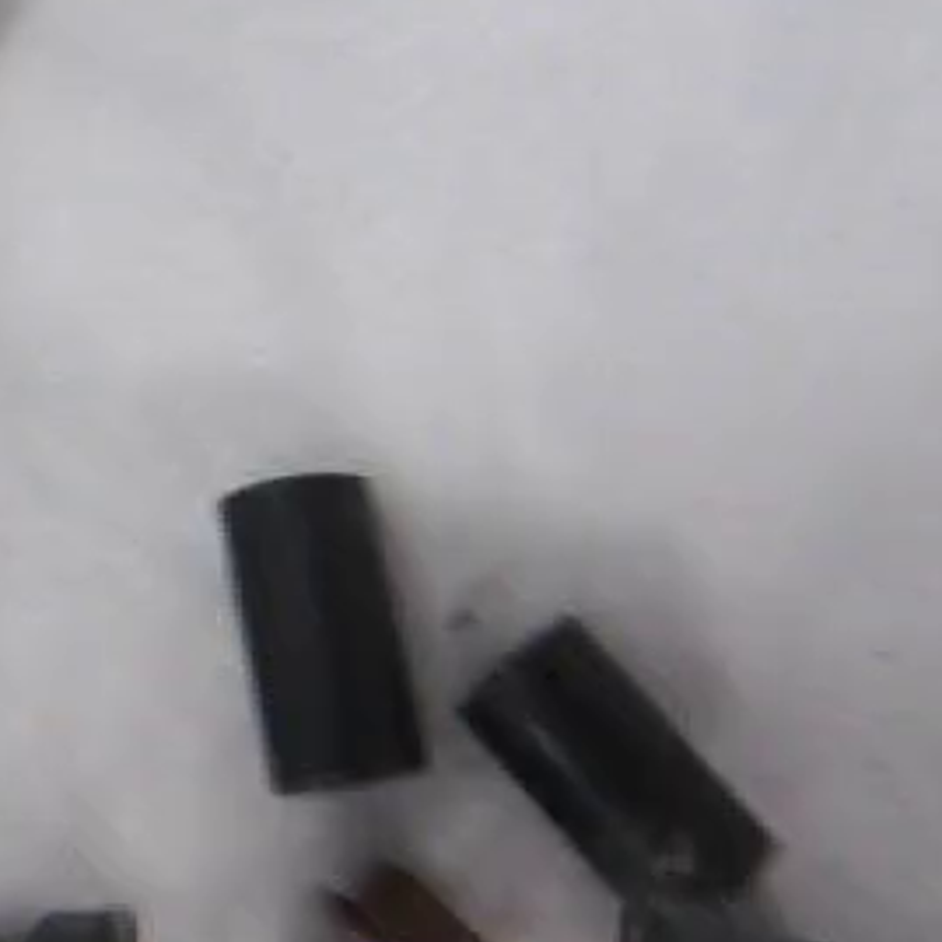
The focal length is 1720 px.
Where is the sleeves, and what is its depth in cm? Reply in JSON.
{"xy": [316, 635], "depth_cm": 20.7}
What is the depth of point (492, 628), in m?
0.219
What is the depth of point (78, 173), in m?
0.223
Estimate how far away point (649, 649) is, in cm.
22.2
